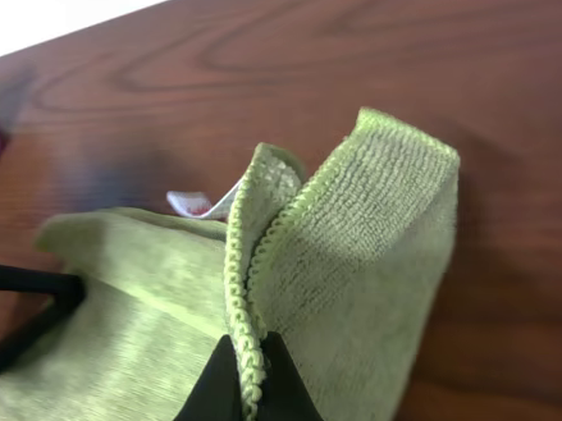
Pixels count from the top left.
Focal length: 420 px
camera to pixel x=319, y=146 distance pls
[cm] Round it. 23 cm
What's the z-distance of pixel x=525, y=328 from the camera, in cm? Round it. 15 cm
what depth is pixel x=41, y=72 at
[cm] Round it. 43 cm
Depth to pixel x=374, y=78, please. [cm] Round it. 24 cm
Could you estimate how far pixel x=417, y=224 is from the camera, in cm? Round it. 16 cm
